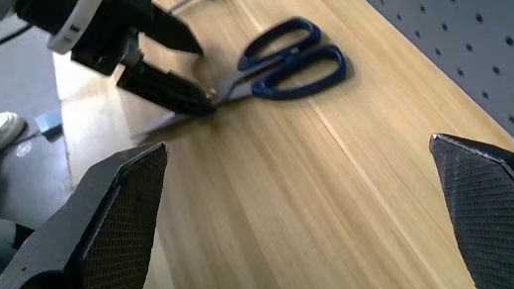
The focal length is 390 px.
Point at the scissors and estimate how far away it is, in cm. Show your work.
Pixel: (257, 76)
Endpoints: (212, 101), (326, 44)
Size in the image = √((326 - 212)² + (101 - 44)²) = 127 px
True size ≈ 10.6 cm
Depth = focal length · true size / size in the image = 390 · 10.6 / 127 = 32.6 cm
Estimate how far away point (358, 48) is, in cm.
32.7
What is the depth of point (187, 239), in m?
0.256
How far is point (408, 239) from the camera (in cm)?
23.0
